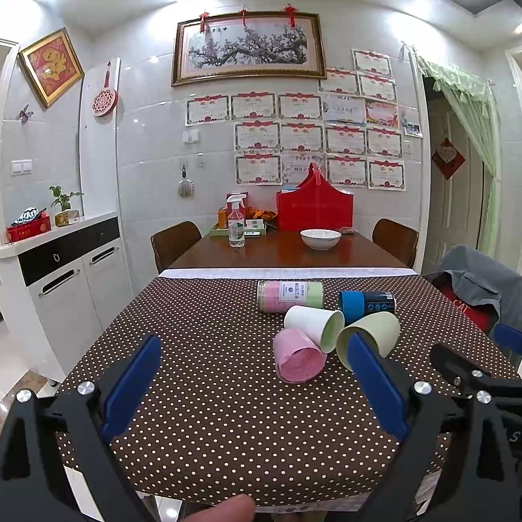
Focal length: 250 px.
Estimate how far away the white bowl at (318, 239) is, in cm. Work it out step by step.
Physical span ≈ 14.6 cm
Edges: (302, 239), (339, 239)
Span in pixels = 339 − 302 = 37 px
Distance = focal length × physical span / span in pixels = 250 × 14.6 / 37 = 98.6 cm
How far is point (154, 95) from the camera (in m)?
1.25
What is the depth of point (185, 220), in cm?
152.7
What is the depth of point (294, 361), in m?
0.32
